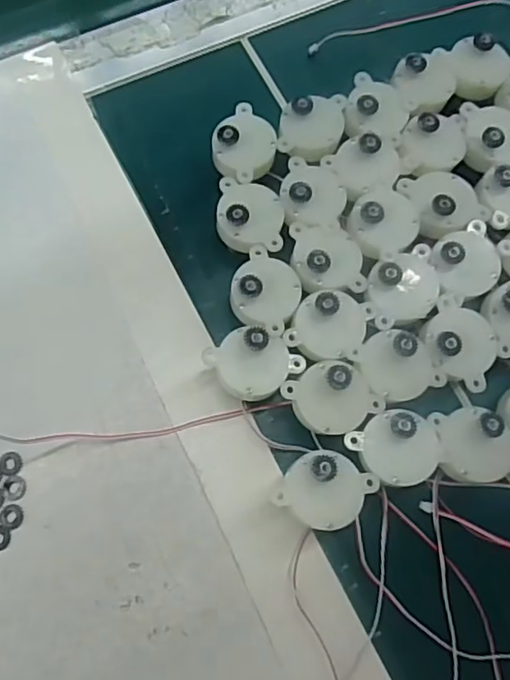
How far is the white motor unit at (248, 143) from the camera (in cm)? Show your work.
Edges: (244, 103), (244, 182)
Physical size ~ 4.1 cm
Size in pixels = 182 - 103 = 79 px
Focal length ~ 580 px
Distance from the camera = focal length * physical size / size in pixels = 580 * 4.1 / 79 = 30.1 cm
